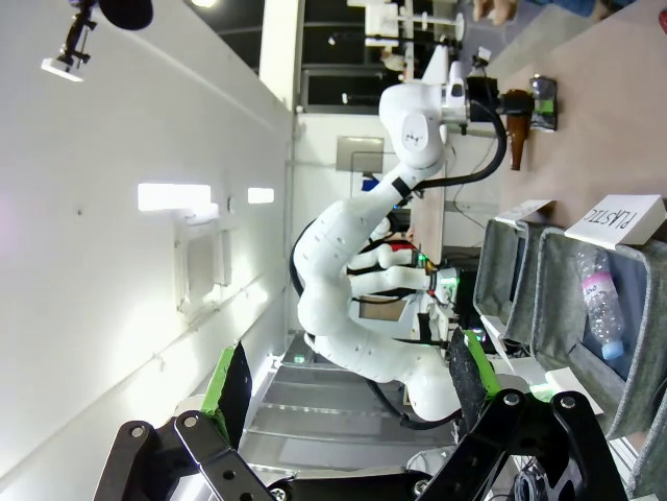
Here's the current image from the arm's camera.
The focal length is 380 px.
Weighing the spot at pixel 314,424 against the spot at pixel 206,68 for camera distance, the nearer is the spot at pixel 206,68.
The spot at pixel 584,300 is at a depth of 1.6 feet.
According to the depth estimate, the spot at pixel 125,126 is 6.3 feet from the camera.
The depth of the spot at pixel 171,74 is 7.7 feet.
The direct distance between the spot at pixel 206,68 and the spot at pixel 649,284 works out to 11.2 feet.
